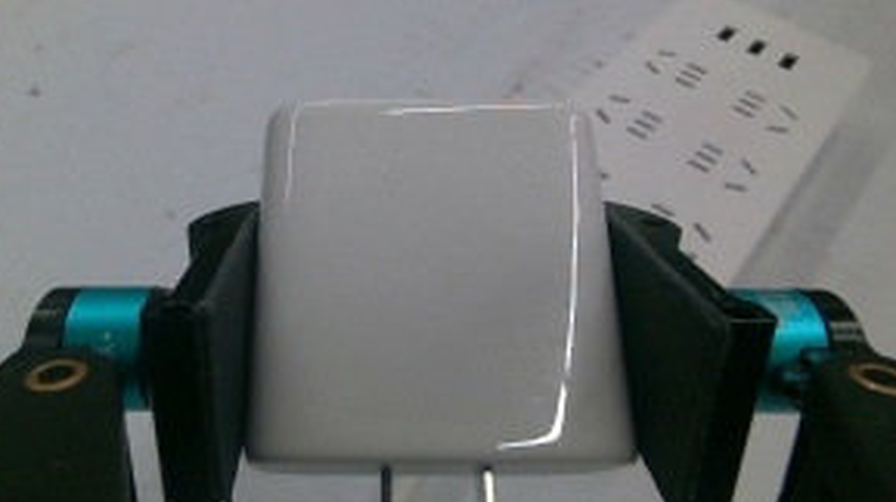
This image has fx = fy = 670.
Operator: right or left: where does the power strip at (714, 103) have to go to get to the shiny white plastic charger block at (441, 342)?
1) left
2) right
Robot: 1
Operator: Is the shiny white plastic charger block at (441, 342) too wide to fit between gripper fingers that open to 9.9 cm?
1) Yes
2) No
Robot: 2
Operator: To reach the shiny white plastic charger block at (441, 342) in this image, which way should the power strip go vertically?
1) up
2) down
Robot: 2
